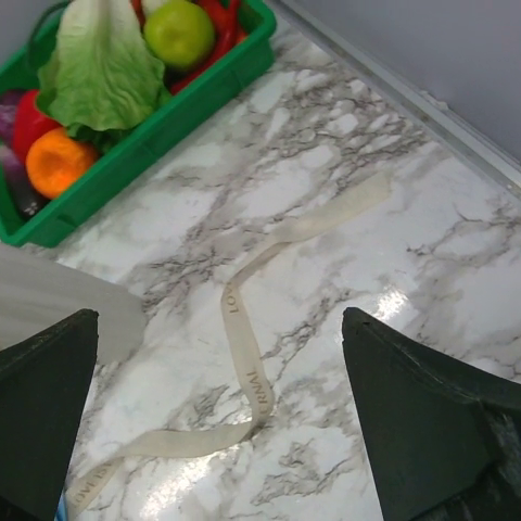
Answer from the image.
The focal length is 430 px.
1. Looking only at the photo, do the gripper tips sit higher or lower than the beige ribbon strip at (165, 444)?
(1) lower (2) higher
2
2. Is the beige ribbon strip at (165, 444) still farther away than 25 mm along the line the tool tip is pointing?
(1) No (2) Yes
2
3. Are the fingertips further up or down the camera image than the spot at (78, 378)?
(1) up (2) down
1
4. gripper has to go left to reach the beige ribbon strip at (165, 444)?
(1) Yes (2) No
1
